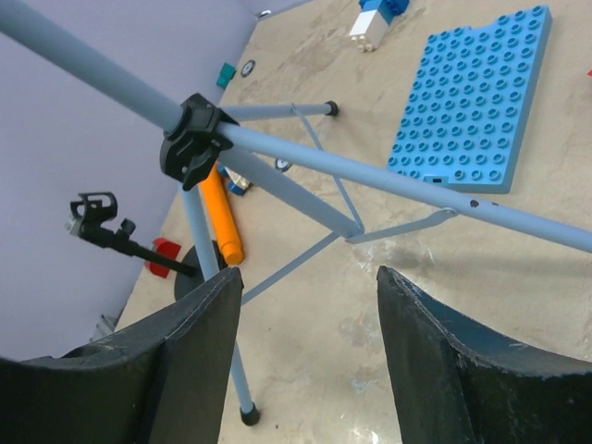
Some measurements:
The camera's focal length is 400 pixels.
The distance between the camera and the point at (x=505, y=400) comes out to 0.051 metres.
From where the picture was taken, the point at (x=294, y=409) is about 0.412 metres away.
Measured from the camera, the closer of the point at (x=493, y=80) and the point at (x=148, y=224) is the point at (x=493, y=80).
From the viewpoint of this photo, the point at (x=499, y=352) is 0.071 metres away.
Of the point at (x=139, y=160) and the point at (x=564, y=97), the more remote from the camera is the point at (x=139, y=160).
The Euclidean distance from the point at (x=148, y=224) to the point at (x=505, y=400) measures 0.857 metres.
